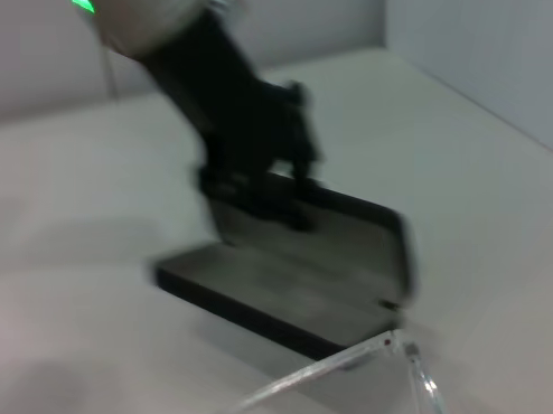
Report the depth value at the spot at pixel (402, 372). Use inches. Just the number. 18.3
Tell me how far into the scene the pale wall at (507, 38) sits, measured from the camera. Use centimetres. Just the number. 68.9
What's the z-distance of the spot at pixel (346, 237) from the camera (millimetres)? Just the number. 431
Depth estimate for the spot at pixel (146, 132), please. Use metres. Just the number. 0.743
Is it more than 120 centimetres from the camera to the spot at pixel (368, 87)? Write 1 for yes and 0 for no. 0
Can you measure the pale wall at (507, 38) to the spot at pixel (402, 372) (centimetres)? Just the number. 39.5
